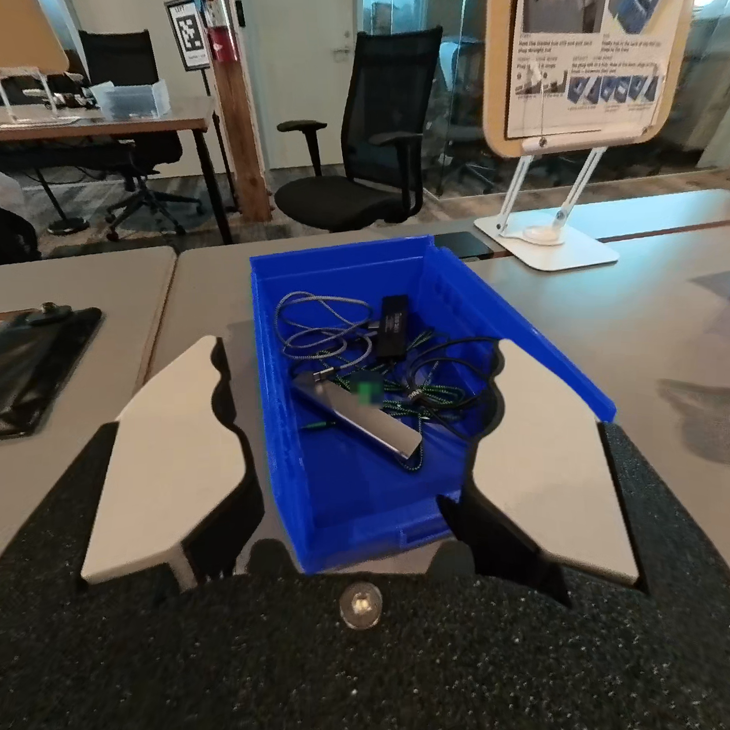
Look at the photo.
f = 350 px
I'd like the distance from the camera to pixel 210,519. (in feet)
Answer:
0.2
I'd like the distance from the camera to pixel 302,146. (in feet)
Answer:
11.4
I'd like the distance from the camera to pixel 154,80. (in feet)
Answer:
7.0
